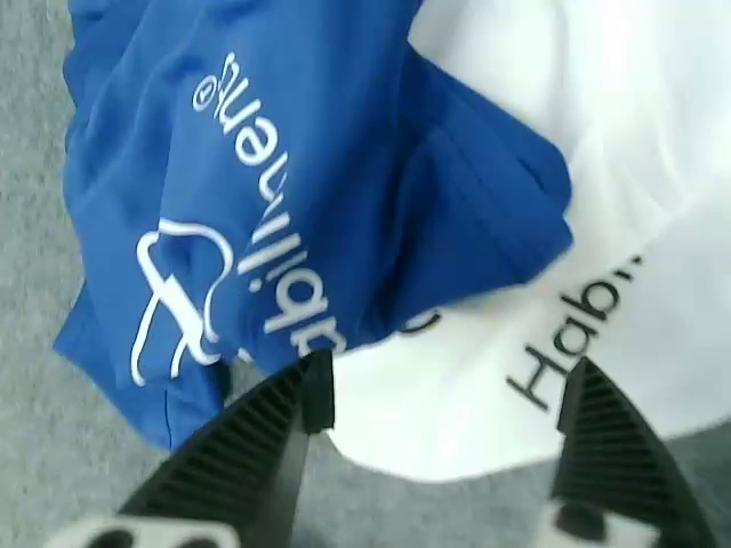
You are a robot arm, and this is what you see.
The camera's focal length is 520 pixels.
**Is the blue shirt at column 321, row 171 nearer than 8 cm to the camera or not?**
nope

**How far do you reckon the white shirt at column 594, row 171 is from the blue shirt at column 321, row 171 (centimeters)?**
roughly 8.6 cm

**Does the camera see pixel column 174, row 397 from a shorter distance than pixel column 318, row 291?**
nope

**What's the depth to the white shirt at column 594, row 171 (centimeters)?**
roughly 16.5 cm

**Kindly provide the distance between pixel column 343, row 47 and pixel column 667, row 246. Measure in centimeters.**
roughly 11.7 cm

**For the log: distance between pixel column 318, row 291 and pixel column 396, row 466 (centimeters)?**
roughly 8.4 cm

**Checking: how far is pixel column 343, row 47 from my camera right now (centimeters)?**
roughly 15.3 cm

